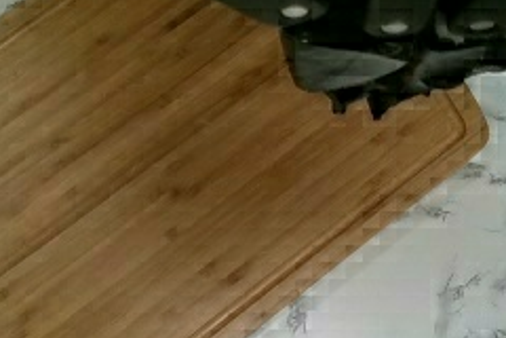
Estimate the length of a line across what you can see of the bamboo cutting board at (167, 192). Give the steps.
Actual size: about 29.5 cm
Edges: (19, 5), (267, 318)
Apparent size = sqrt((267 - 19)^2 + (318 - 5)^2) = 399 px
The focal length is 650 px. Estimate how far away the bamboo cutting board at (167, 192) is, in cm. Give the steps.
Depth = focal length * actual size / apparent size = 650 * 29.5 / 399 = 48.1 cm
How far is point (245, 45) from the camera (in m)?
0.477
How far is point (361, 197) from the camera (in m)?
0.456
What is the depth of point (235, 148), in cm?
46.2
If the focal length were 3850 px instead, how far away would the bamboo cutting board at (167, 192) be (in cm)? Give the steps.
Depth = focal length * actual size / apparent size = 3850 * 29.5 / 399 = 284.6 cm
